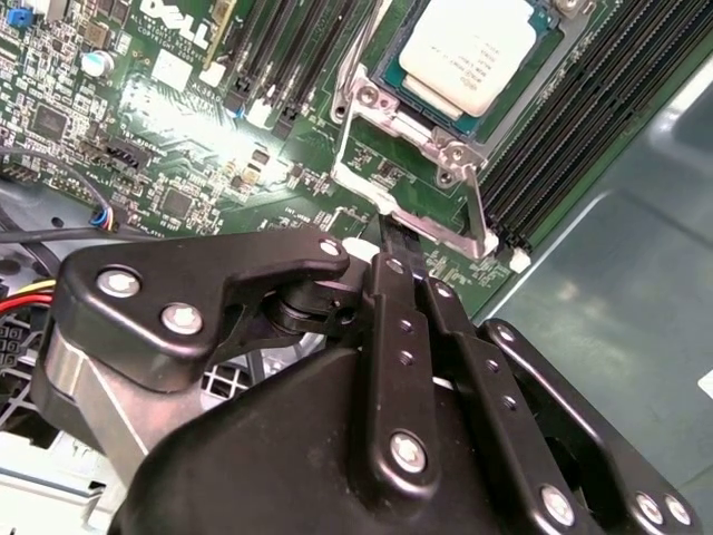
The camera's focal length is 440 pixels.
Depth reading at the spot at pixel (513, 225) in metres?
Answer: 0.211
Figure out whether the spot at pixel (390, 164) or the spot at pixel (628, 501) is nearer the camera.
Answer: spot at pixel (628, 501)
What's the as-the-crow-flies distance from the spot at pixel (465, 427) to the spot at pixel (453, 352) in metres?
Answer: 0.020
